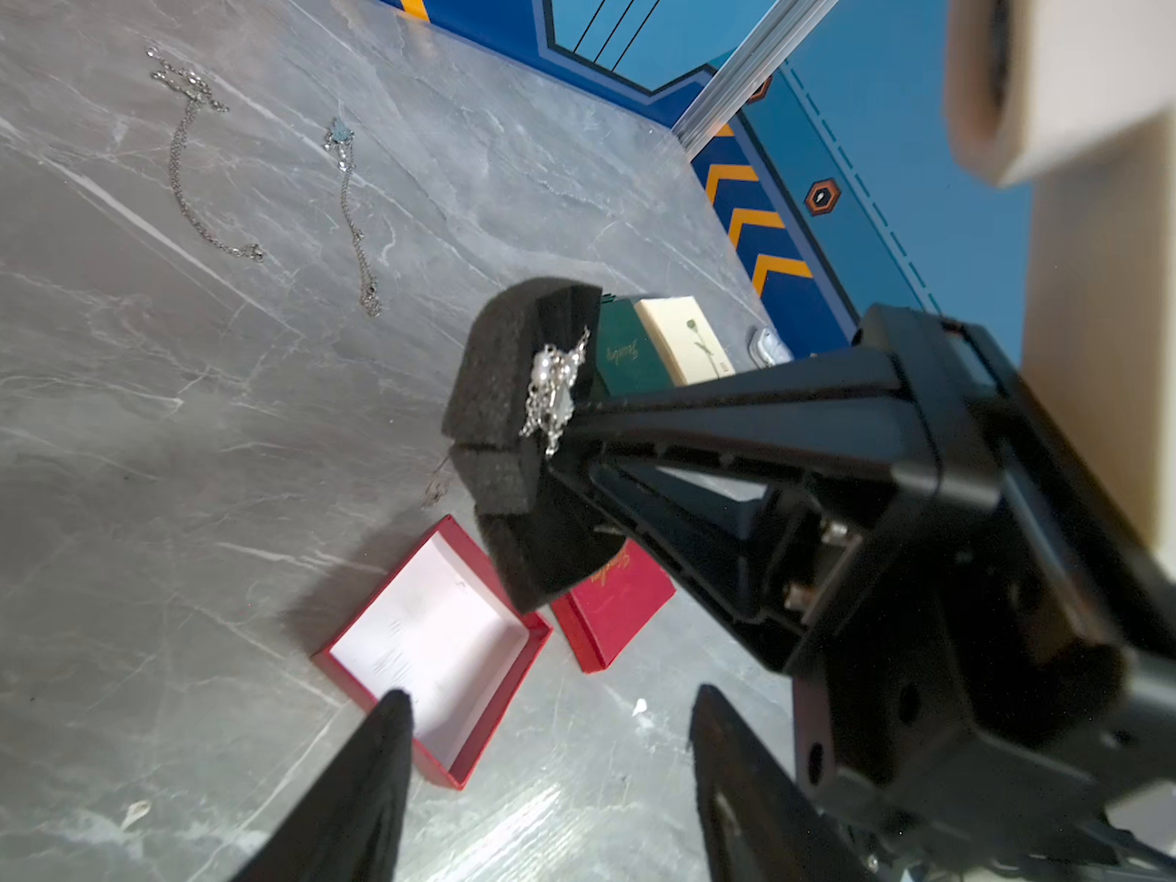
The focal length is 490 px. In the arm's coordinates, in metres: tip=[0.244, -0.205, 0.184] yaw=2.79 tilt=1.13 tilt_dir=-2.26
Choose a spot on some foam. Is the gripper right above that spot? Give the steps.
Foam: at (498, 397)
Spot straight below the gripper: (328, 737)
Error right in the image: about -0.026 m (measured parallel to the ground, though from here the point appears right of the landing spot)
Error up in the image: about 0.049 m
Image right, in the arm's axes = (cos(yaw), sin(yaw)) = (cos(2.79), sin(2.79)) = (-0.939, 0.344)
Image up, in the arm's axes = (-sin(yaw), cos(yaw)) = (-0.344, -0.939)
Move = error right * image right + error up * image up = -0.026 * (-0.939, 0.344) + 0.049 * (-0.344, -0.939) = (0.008, -0.055) m
Goal = tip + move = (0.244, -0.205) + (0.008, -0.055) = (0.252, -0.260) m
Distance to move = sqrt(0.008^2 + (-0.055)^2) = 0.056 m
Lined up (within 0.02 m)? 0.056 >= 0.02, so no
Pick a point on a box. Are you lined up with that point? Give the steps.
Box: at (496, 706)
Spot straight below the gripper: (328, 737)
Error right in the image: about 0.070 m
Error up in the image: about 0.013 m
Image right, in the arm's axes = (cos(yaw), sin(yaw)) = (cos(2.79), sin(2.79)) = (-0.939, 0.344)
Image up, in the arm's axes = (-sin(yaw), cos(yaw)) = (-0.344, -0.939)
Move = error right * image right + error up * image up = 0.070 * (-0.939, 0.344) + 0.013 * (-0.344, -0.939) = (-0.070, 0.012) m
Goal = tip + move = (0.244, -0.205) + (-0.070, 0.012) = (0.174, -0.193) m
Distance to move = sqrt((-0.070)^2 + 0.012^2) = 0.071 m
Lined up (within 0.02 m)? 0.071 >= 0.02, so no
